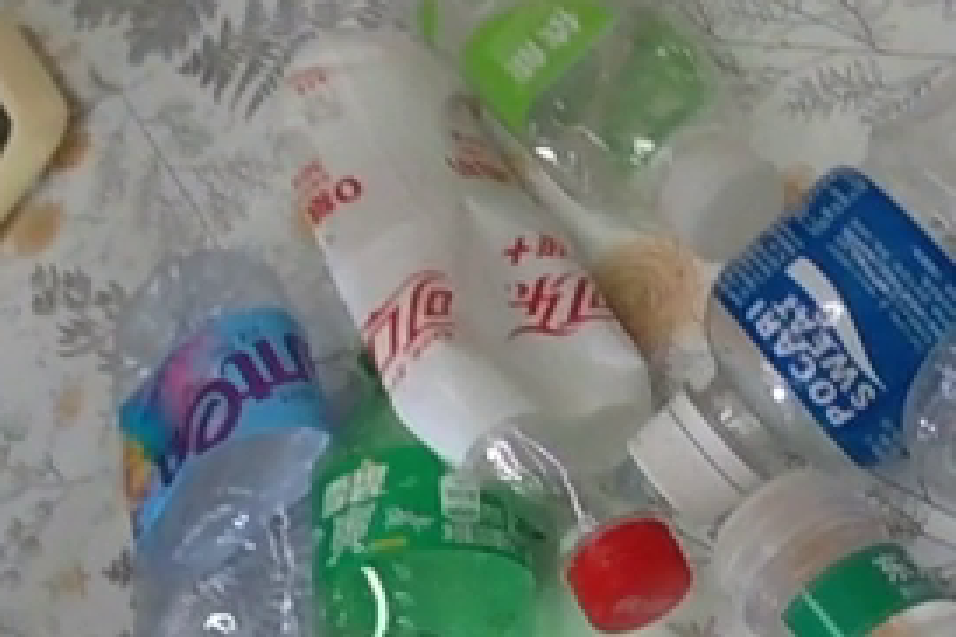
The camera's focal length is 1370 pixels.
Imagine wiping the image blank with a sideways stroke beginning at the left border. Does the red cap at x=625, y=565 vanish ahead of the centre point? No.
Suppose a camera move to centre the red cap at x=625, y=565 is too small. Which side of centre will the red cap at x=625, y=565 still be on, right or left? Right.
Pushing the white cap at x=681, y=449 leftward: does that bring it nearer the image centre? Yes.
